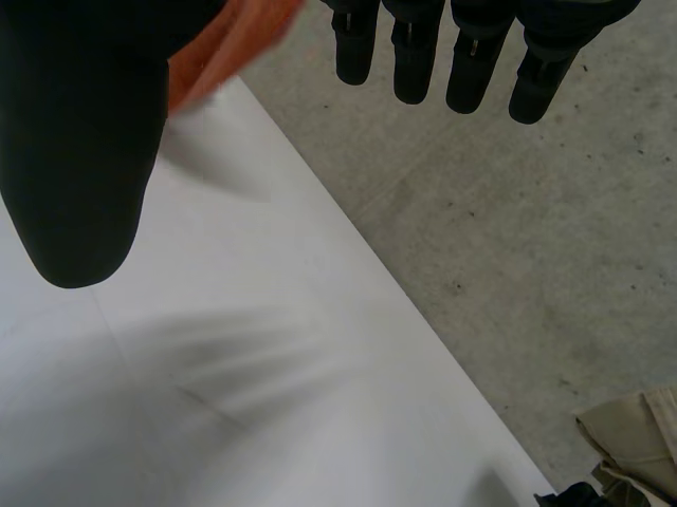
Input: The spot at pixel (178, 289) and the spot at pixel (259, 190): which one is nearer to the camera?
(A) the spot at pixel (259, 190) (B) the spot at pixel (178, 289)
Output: (B) the spot at pixel (178, 289)
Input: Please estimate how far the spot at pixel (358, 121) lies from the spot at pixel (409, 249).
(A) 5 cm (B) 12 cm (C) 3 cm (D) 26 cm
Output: (D) 26 cm
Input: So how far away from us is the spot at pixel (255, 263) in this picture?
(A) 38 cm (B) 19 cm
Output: (A) 38 cm
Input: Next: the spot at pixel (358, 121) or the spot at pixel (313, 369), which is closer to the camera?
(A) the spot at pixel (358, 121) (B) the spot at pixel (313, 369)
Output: (B) the spot at pixel (313, 369)
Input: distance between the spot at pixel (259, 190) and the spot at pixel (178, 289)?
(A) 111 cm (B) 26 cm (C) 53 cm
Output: (B) 26 cm
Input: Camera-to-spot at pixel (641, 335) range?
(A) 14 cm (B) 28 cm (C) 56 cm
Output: (C) 56 cm
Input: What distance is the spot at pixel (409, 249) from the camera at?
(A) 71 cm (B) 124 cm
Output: (A) 71 cm
